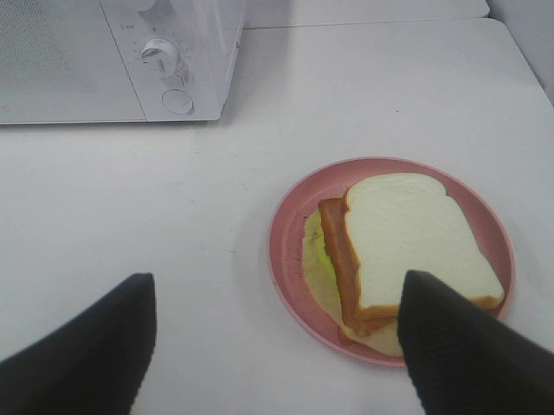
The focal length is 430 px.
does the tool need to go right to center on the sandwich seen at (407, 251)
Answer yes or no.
yes
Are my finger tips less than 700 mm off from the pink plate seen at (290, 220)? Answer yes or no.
yes
